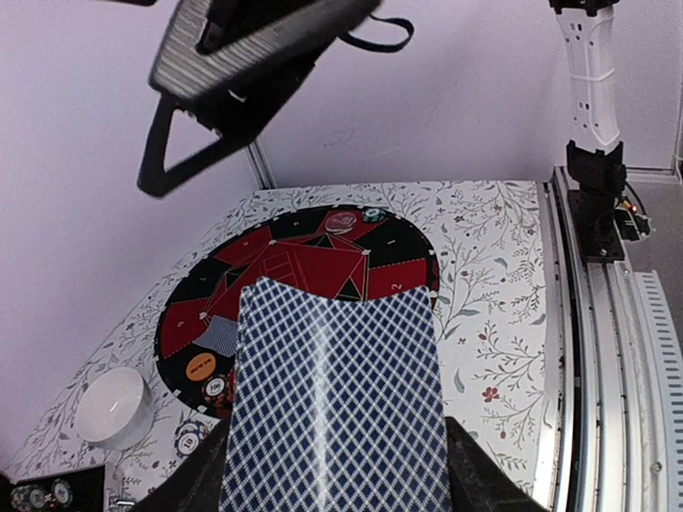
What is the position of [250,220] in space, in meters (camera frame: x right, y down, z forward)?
(-0.201, -0.070, 0.813)

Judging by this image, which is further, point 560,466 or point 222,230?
point 222,230

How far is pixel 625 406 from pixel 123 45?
968 mm

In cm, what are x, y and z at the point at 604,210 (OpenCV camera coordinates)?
(39.7, -6.0, 44.1)

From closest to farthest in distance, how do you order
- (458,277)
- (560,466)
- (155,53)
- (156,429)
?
(560,466) → (156,429) → (458,277) → (155,53)

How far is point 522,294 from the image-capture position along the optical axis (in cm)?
43.0

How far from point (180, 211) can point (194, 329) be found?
1.050ft

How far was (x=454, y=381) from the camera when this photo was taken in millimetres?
363

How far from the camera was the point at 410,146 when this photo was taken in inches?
30.61

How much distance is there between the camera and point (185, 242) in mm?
768

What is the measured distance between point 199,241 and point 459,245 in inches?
22.25

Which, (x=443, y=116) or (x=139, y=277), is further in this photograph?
(x=443, y=116)

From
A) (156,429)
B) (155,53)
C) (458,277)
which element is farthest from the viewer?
(155,53)

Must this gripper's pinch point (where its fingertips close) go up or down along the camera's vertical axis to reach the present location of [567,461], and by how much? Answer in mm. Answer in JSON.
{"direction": "down", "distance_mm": 150}

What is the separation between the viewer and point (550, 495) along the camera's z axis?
242mm

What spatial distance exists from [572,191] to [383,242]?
0.365 meters

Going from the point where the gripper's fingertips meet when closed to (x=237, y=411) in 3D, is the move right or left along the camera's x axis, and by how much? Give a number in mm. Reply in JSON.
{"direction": "left", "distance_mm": 25}

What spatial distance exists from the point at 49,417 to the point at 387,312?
0.664 meters

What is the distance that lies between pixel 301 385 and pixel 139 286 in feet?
2.270

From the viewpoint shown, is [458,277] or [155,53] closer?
[458,277]

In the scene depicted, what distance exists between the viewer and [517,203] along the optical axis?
23.43 inches

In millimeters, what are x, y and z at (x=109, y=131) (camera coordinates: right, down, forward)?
(-434, -226, 571)

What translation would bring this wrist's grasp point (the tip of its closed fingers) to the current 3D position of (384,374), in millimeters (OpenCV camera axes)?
(12, -18, 0)

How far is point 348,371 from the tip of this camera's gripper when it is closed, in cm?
1.9

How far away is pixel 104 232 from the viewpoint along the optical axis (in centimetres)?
58.2

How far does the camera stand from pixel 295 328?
0.106 meters

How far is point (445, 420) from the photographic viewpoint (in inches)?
3.21
